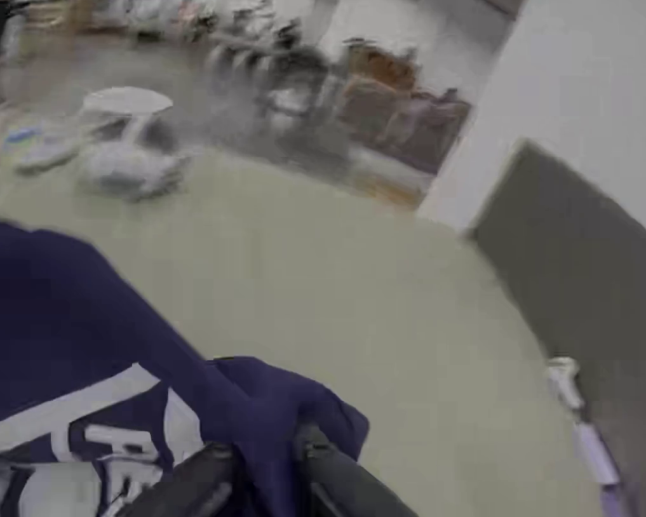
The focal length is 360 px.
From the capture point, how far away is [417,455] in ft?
1.427

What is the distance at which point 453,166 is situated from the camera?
142.0 cm

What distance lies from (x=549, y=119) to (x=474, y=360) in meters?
0.805

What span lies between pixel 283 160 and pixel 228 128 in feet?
2.123

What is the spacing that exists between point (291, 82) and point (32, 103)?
7.112 feet

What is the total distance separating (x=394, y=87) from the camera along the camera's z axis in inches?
155.55

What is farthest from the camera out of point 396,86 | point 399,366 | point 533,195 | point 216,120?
point 396,86

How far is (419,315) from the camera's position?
71.6 cm

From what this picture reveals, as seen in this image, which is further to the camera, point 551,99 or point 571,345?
point 551,99

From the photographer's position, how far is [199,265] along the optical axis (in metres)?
0.565

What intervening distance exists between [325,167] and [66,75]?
2.940 metres

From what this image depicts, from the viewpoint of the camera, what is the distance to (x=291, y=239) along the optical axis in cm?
74.8

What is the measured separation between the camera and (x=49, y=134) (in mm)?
744

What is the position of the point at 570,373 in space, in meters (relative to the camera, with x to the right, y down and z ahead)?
(0.558, 0.241, 0.663)

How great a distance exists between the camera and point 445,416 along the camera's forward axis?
0.516 m

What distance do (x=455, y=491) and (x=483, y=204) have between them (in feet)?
2.936

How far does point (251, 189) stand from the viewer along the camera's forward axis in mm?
877

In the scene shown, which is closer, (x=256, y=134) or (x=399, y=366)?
(x=399, y=366)

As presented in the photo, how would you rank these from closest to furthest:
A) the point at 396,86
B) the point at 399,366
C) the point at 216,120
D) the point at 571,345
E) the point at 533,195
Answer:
the point at 399,366
the point at 571,345
the point at 533,195
the point at 216,120
the point at 396,86

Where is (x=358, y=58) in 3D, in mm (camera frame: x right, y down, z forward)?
(463, -2303, 3773)

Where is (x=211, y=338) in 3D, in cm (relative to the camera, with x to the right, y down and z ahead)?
(-14.8, 10.7, 45.7)

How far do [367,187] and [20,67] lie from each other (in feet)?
13.365

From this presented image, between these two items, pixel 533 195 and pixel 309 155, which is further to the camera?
pixel 309 155
